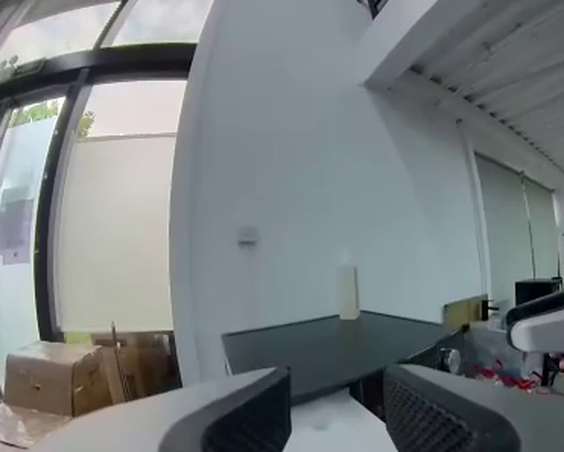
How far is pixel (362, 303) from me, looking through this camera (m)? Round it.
About 1.2 m
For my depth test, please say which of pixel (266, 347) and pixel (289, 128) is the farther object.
Pixel (289, 128)
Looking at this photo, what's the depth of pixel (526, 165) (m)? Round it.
About 2.2 m
